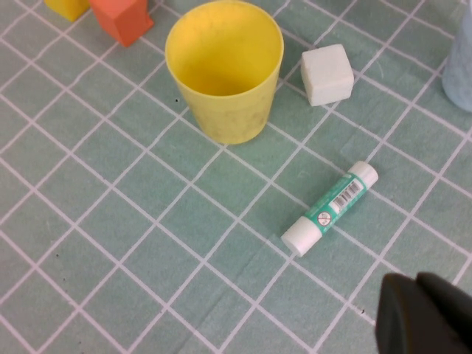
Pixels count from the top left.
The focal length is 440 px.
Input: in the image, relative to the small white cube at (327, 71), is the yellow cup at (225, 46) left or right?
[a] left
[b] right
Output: a
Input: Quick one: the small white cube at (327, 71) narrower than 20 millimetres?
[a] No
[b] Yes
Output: a
